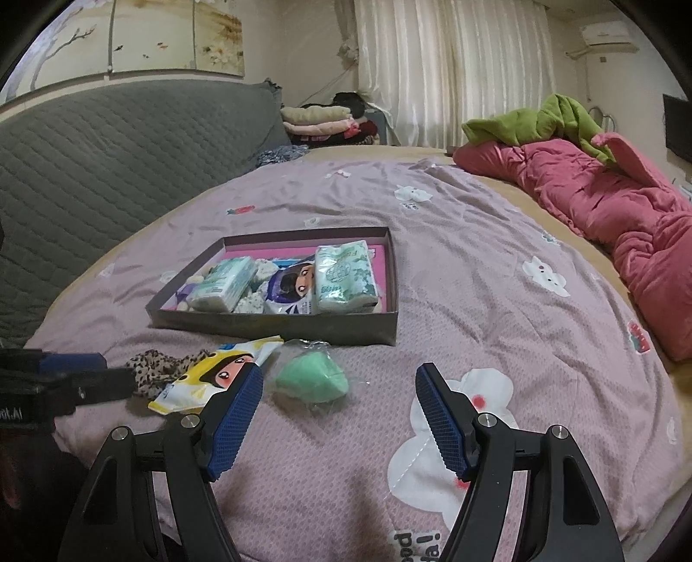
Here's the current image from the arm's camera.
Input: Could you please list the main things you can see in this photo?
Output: There is a bed with a box of packets on it, a few loose packets and items, folded bedding, curtains, a wall-mounted air conditioner and the gripper's jaws.
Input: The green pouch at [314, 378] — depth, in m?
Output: 0.191
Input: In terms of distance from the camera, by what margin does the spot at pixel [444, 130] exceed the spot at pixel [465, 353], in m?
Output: 1.988
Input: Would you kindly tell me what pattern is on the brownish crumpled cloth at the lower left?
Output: A dark spotted, leopard-like print.
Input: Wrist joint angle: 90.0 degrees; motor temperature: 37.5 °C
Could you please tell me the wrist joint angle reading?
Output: The wrist joint angle is 90.0 degrees.
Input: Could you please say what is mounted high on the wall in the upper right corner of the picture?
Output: It is a white air conditioner.
